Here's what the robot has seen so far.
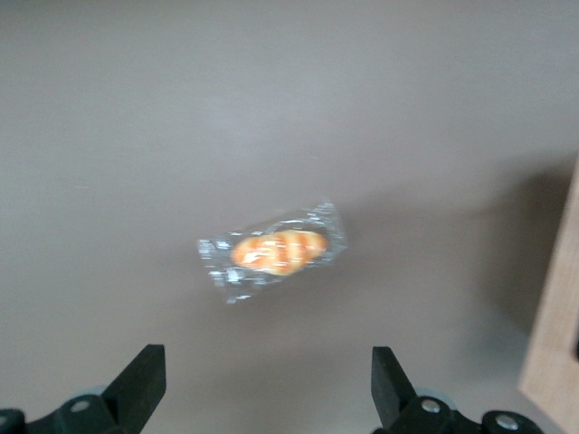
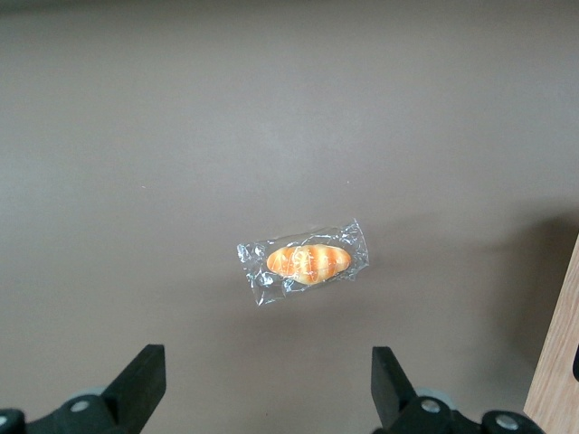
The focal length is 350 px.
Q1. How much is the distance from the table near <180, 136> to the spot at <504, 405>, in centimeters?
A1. 70.8cm

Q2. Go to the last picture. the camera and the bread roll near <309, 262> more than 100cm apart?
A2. no

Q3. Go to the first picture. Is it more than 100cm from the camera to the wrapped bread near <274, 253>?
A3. no

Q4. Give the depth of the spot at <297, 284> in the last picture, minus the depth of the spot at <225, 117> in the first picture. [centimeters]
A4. 8.8cm

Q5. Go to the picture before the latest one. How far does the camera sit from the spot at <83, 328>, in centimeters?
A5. 52.8cm

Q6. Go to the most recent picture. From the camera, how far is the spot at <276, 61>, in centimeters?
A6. 54.9cm

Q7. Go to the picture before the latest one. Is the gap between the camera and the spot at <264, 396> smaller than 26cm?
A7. no

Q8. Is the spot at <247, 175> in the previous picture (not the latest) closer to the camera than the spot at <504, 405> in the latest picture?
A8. yes

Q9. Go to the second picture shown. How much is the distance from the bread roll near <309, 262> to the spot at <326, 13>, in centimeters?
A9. 38.9cm

